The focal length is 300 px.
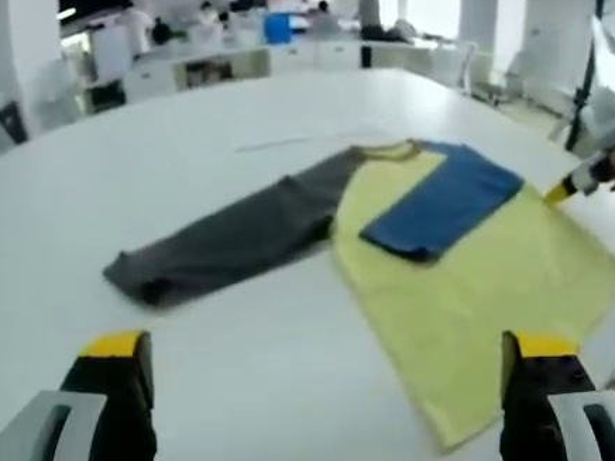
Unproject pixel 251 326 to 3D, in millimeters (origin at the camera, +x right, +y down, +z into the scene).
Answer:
(-48, 82, 245)

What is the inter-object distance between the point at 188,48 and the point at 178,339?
8.857 ft

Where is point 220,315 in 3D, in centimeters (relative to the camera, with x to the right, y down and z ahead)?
(-7.8, 7.6, 25.3)

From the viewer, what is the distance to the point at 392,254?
0.990ft

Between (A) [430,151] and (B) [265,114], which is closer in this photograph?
(A) [430,151]

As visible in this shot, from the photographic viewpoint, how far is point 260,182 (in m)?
0.42

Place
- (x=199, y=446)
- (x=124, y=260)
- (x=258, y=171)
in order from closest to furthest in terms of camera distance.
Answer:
(x=199, y=446)
(x=124, y=260)
(x=258, y=171)

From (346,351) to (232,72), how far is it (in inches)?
188.41

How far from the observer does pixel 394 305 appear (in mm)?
254

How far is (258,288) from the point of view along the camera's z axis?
0.912ft

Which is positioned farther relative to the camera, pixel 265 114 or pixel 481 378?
pixel 265 114

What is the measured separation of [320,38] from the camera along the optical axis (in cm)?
229.6

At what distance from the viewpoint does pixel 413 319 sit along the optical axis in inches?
9.47

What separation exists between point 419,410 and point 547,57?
508.5 cm

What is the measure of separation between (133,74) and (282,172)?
2.09 m

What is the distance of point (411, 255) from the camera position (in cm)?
29.8

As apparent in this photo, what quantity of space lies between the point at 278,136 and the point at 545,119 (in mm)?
4326

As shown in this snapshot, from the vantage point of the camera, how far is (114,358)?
0.08m

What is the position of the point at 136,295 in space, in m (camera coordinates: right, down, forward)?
(-0.175, 0.069, 0.266)

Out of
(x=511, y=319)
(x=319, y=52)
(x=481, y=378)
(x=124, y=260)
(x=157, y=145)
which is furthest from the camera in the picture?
(x=319, y=52)

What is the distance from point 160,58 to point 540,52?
195.70 inches

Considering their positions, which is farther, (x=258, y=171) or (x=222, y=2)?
(x=222, y=2)

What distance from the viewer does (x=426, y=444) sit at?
0.515 feet
